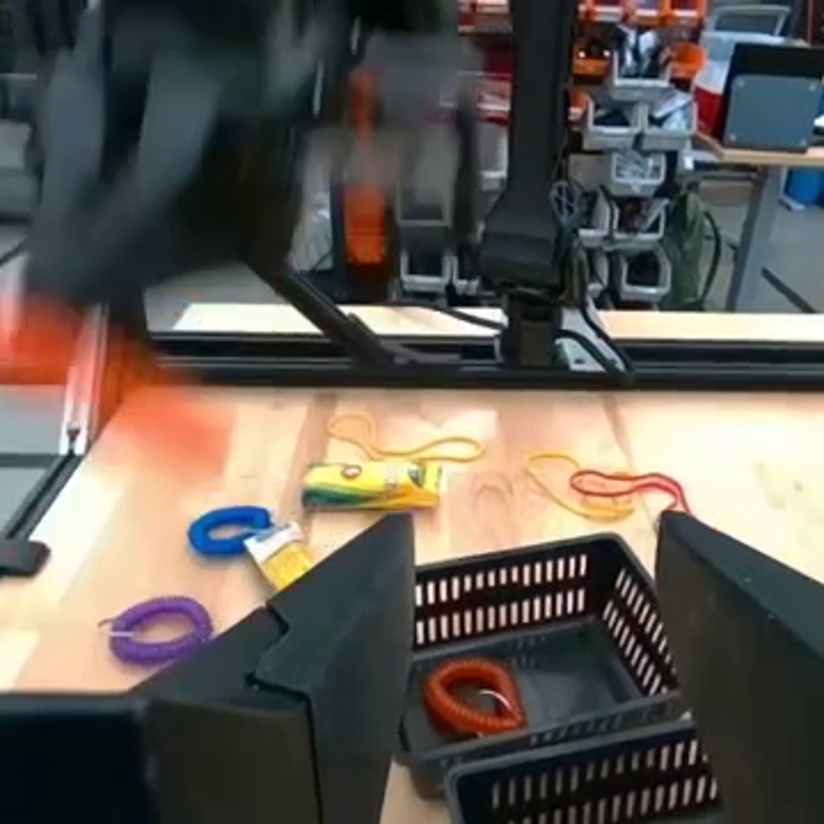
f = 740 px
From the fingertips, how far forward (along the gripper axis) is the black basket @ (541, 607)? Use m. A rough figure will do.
0.26 meters.
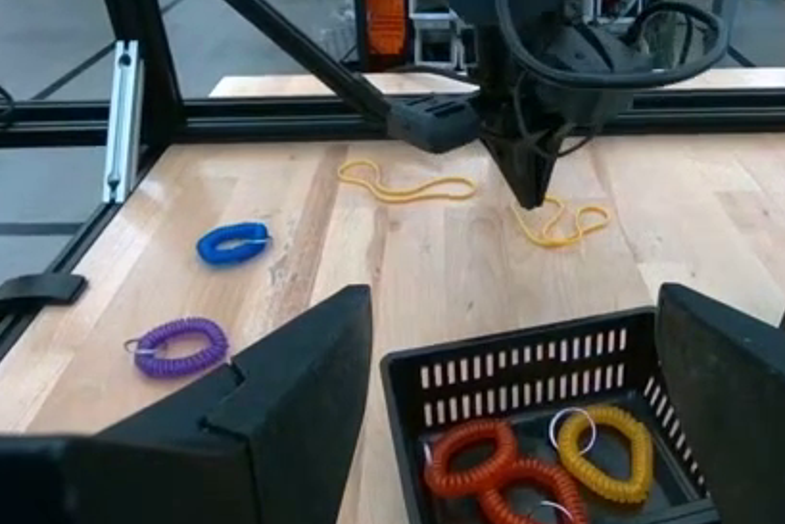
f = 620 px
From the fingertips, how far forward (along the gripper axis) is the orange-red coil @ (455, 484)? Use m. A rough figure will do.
0.13 meters.
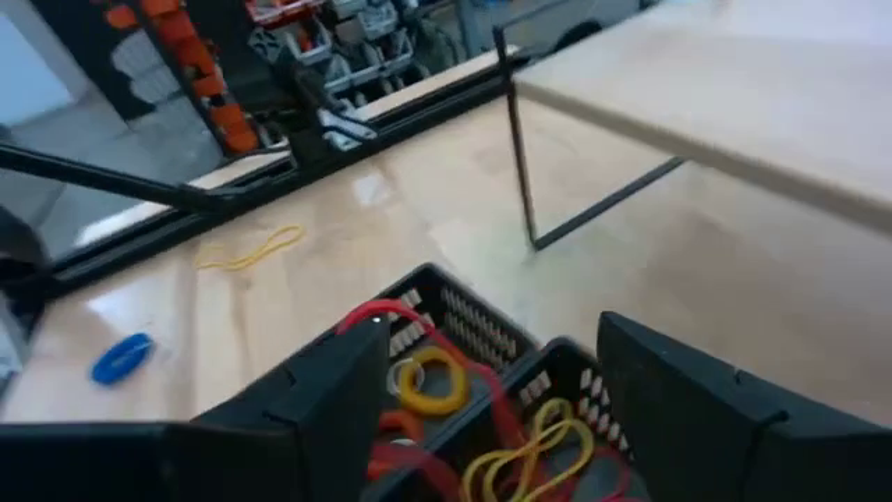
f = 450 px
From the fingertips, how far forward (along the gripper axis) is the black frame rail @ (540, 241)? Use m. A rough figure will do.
0.27 meters.
